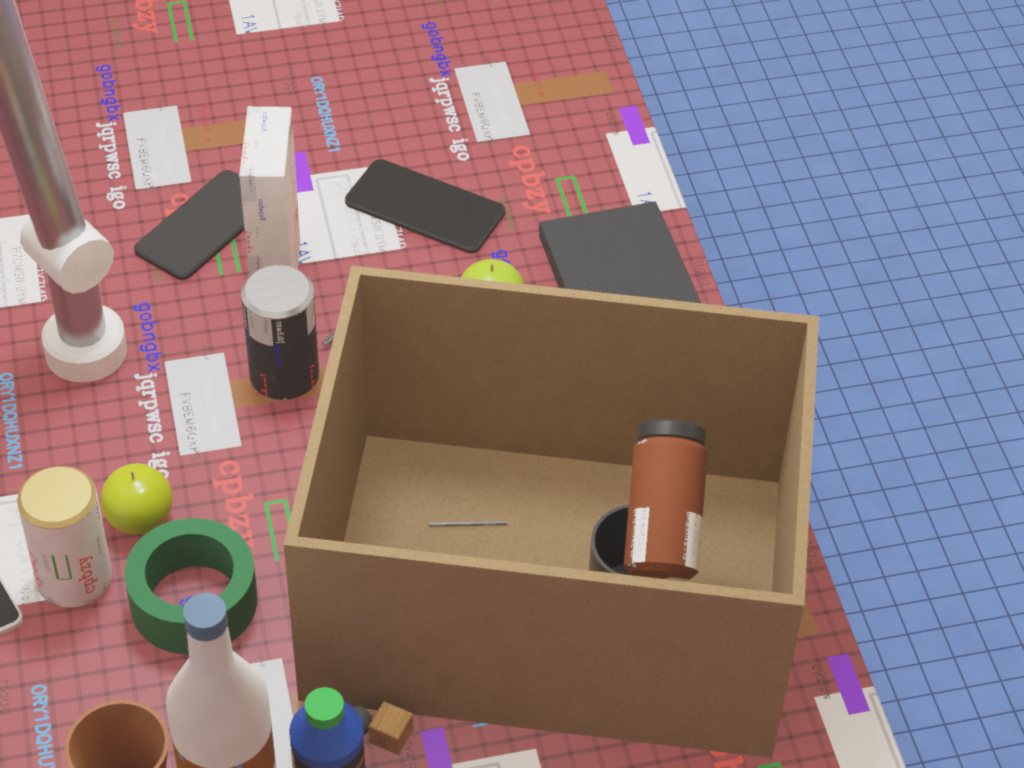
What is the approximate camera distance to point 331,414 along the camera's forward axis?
1821mm

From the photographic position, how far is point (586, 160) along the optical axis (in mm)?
2313

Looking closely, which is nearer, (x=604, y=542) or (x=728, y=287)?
(x=604, y=542)

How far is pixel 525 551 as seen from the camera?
1978 mm

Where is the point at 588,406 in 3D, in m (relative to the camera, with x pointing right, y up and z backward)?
(0.068, -0.020, -1.989)

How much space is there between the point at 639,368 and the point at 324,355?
1.135ft

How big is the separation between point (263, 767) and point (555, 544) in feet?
1.31

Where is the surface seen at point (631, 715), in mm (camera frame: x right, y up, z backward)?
(98, -272, -1826)

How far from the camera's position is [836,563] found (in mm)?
2858

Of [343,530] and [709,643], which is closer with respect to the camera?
[709,643]

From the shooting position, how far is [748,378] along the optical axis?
1.93 metres

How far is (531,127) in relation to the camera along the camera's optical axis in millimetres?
2344

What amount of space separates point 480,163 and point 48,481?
25.41 inches

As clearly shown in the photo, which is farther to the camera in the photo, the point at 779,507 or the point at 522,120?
the point at 522,120

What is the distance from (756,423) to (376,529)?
1.155ft

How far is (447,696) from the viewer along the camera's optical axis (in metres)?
1.84

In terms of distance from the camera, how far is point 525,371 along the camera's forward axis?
1.96 meters

